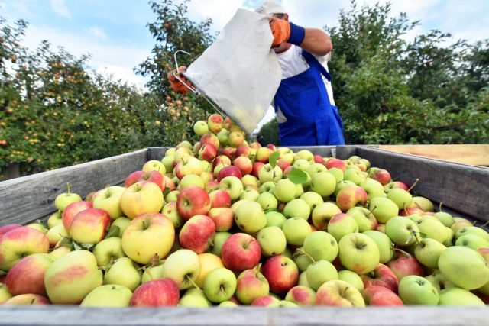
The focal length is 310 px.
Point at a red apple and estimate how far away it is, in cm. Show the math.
Pixel: (156, 294)
Endpoints: (131, 298), (179, 290)
Apparent size = sqrt((179 - 131)^2 + (298 - 290)^2) = 49 px
Real size ≈ 7.2 cm
Depth = focal length * real size / apparent size = 310 * 7.2 / 49 = 45.6 cm
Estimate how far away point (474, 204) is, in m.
0.659
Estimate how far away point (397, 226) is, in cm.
58.6
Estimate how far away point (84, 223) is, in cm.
57.3
